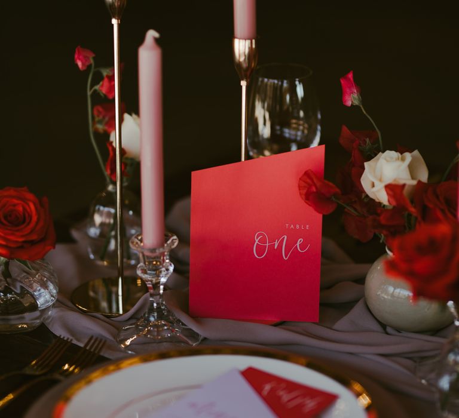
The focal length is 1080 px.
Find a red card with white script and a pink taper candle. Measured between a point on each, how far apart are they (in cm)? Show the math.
Red card with white script: pixel (255, 240), depth ~ 100.4 cm
Pink taper candle: pixel (151, 142), depth ~ 89.6 cm
Gap across the image ~ 12.3 cm
Depth gap = 100.4 - 89.6 = 10.8 cm
Total distance = sqrt(gap across the image**2 + depth gap**2) = sqrt(12.3**2 + 10.8**2) = 16.4 cm
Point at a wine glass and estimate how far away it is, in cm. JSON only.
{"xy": [282, 110], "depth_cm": 119.5}
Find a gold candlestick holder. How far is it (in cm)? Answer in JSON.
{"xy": [244, 74], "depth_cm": 101.5}
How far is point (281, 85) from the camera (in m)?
1.195
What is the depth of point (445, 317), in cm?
97.2
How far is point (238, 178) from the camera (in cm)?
98.9
